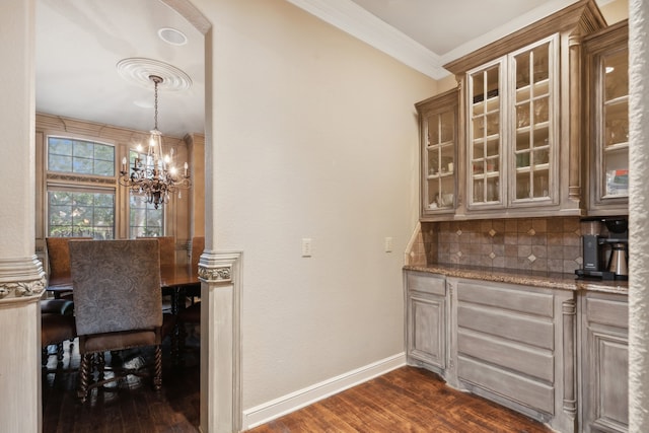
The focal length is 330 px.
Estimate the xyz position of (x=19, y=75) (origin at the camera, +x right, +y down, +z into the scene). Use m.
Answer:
(-1.34, -0.62, 1.44)

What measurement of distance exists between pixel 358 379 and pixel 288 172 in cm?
175

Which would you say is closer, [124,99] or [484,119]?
[484,119]

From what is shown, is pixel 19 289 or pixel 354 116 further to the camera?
pixel 354 116

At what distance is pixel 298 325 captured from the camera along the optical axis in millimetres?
2342

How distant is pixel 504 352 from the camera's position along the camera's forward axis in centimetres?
230

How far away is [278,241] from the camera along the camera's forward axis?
7.40ft

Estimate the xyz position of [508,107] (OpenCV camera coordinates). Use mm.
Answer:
(1386, -817, 2480)

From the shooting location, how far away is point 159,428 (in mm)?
2084

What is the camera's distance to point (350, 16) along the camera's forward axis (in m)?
2.61

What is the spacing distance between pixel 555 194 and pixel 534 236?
0.57m

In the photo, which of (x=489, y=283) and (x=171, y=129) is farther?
(x=171, y=129)

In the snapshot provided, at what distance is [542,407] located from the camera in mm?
2102

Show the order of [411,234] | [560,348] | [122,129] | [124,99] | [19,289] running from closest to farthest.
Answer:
1. [19,289]
2. [560,348]
3. [411,234]
4. [124,99]
5. [122,129]

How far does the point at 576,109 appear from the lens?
217 centimetres

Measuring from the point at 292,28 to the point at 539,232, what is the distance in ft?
8.11

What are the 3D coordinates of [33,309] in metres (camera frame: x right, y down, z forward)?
(-1.31, 0.42, 1.48)

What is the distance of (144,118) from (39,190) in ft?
5.87

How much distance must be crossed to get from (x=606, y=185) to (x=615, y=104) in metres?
0.51

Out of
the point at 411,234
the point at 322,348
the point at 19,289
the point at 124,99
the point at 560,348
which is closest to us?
the point at 19,289

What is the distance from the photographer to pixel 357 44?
2.74m

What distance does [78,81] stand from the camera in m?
3.73

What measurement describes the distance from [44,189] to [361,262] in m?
4.91
